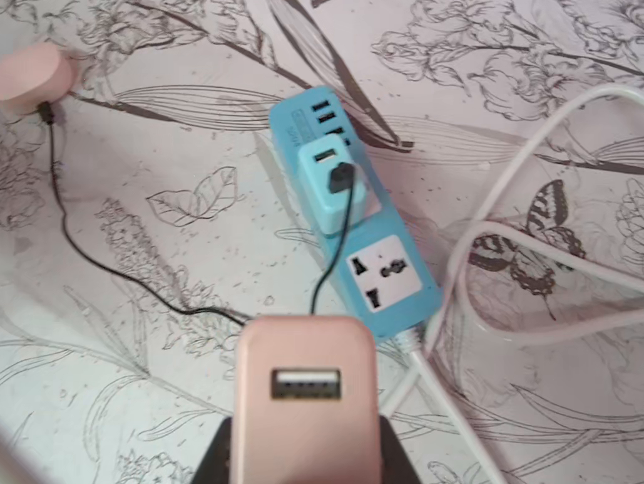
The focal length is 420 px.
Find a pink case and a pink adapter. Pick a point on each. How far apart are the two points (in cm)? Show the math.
Pink case: at (28, 80), depth ≈ 31.3 cm
Pink adapter: at (306, 354), depth ≈ 7.4 cm
Difference in the image plane ≈ 23.1 cm
Depth difference = 31.3 - 7.4 = 23.9 cm
Distance = √(difference in the image plane² + depth difference²) = √(23.1² + 23.9²) = 33.2 cm
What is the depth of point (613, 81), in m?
0.32
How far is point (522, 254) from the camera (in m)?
0.28
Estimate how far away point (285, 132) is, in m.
0.28
